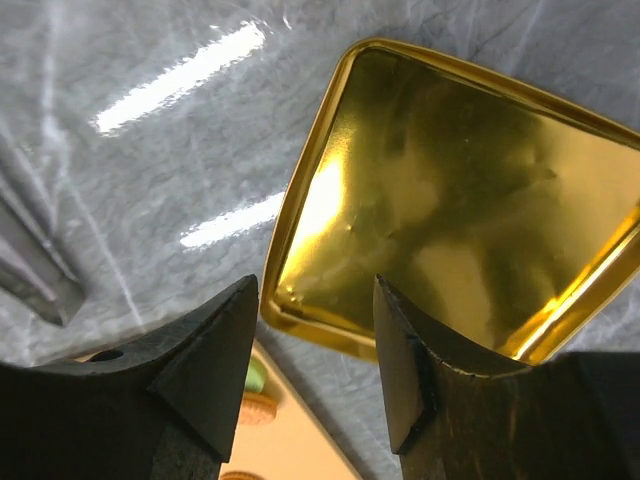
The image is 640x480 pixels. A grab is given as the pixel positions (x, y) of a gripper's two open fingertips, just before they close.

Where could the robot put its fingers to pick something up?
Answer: [[307, 345], [326, 314]]

